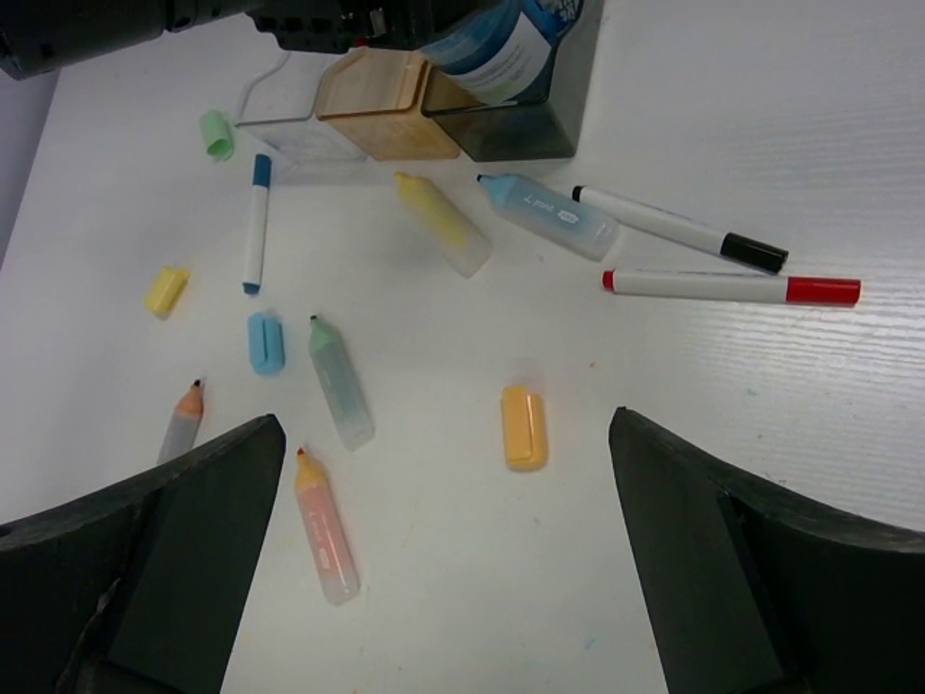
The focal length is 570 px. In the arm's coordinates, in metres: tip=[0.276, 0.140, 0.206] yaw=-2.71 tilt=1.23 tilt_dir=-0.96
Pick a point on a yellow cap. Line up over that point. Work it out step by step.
Yellow cap: at (522, 405)
Spot straight below the gripper: (615, 479)
Gap right in the image: about -0.044 m
Gap up in the image: about 0.042 m
Image right, in the arm's axes = (cos(yaw), sin(yaw)) = (cos(-2.71), sin(-2.71)) = (-0.908, -0.418)
Image up, in the arm's axes = (-sin(yaw), cos(yaw)) = (0.418, -0.908)
Move = gap right * image right + gap up * image up = -0.044 * (-0.908, -0.418) + 0.042 * (0.418, -0.908) = (0.058, -0.020) m
New position = tip + move = (0.276, 0.140) + (0.058, -0.020) = (0.334, 0.120) m
Distance to move = sqrt(0.058^2 + (-0.020)^2) = 0.061 m
Lined up before the move (within 0.02 m)? 0.061 >= 0.02, so no
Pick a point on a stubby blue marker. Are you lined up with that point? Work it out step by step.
Stubby blue marker: at (262, 162)
Spot straight below the gripper: (615, 479)
Gap right in the image: about -0.263 m
Gap up in the image: about 0.272 m
Image right, in the arm's axes = (cos(yaw), sin(yaw)) = (cos(-2.71), sin(-2.71)) = (-0.908, -0.418)
Image up, in the arm's axes = (-sin(yaw), cos(yaw)) = (0.418, -0.908)
Move = gap right * image right + gap up * image up = -0.263 * (-0.908, -0.418) + 0.272 * (0.418, -0.908) = (0.353, -0.137) m
New position = tip + move = (0.276, 0.140) + (0.353, -0.137) = (0.629, 0.003) m
Distance to move = sqrt(0.353^2 + (-0.137)^2) = 0.379 m
Lined up (within 0.02 m)? 0.379 >= 0.02, so no
